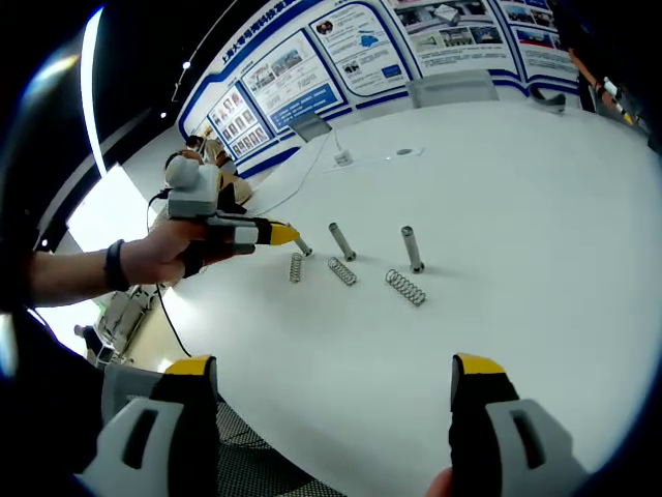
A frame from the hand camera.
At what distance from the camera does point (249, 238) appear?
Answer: Around 249 millimetres.
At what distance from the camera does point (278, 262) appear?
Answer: Around 369 millimetres.
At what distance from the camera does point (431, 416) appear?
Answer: Around 122 millimetres.
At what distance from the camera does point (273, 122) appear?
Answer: Around 2433 millimetres.
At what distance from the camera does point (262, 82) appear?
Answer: Around 1949 millimetres.
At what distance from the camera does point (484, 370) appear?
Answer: Around 72 millimetres.
